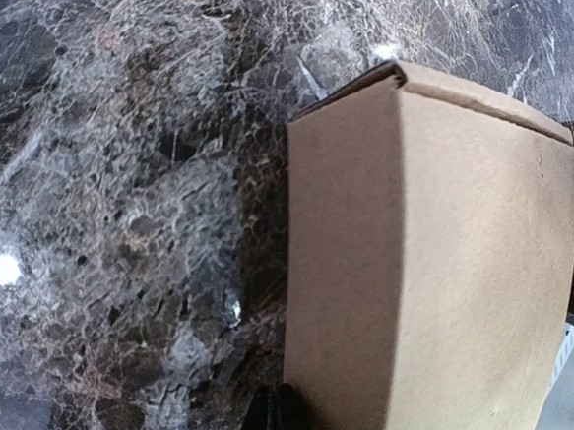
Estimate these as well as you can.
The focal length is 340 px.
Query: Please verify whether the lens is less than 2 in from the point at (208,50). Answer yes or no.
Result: no
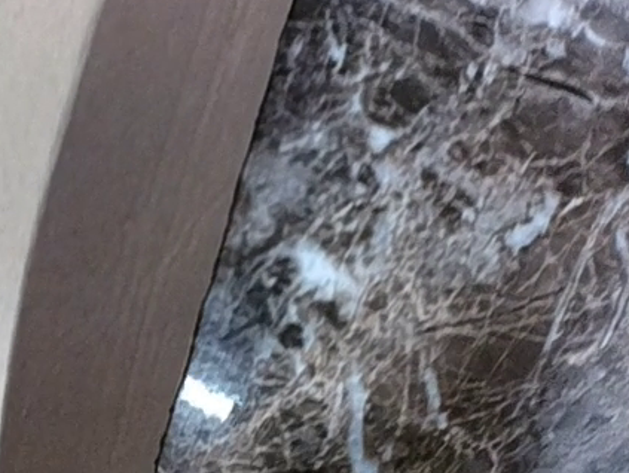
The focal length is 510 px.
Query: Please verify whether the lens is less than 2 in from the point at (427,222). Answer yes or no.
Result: no
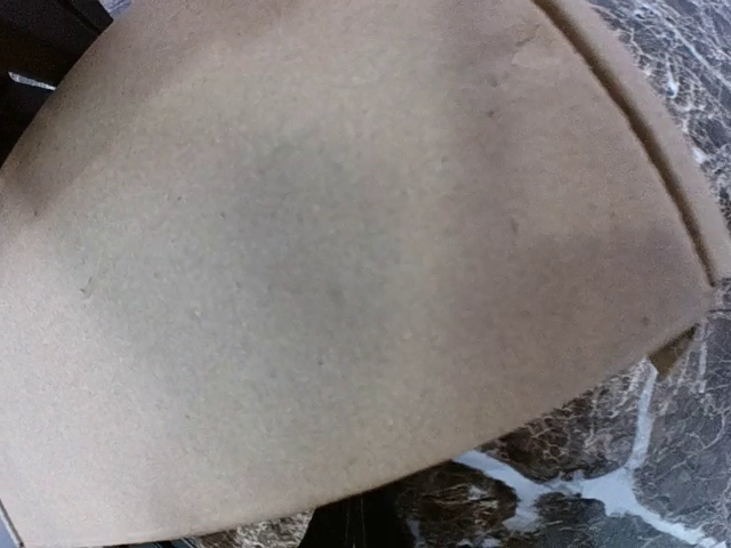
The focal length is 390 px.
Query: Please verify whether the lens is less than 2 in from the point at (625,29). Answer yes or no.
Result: no
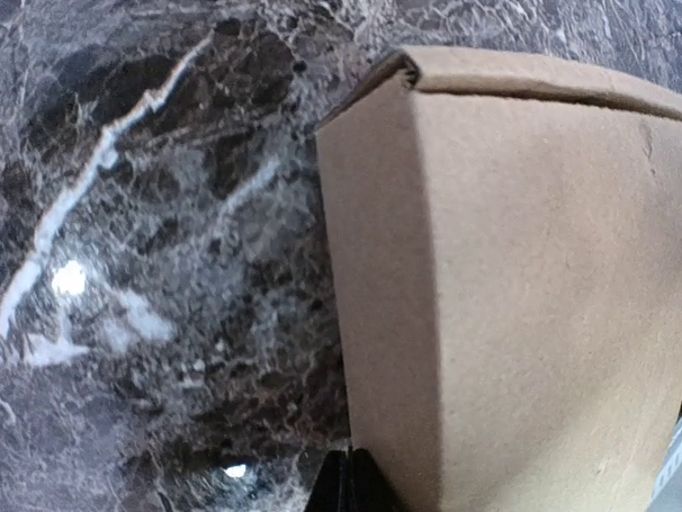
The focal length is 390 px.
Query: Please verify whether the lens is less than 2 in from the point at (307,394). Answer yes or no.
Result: no
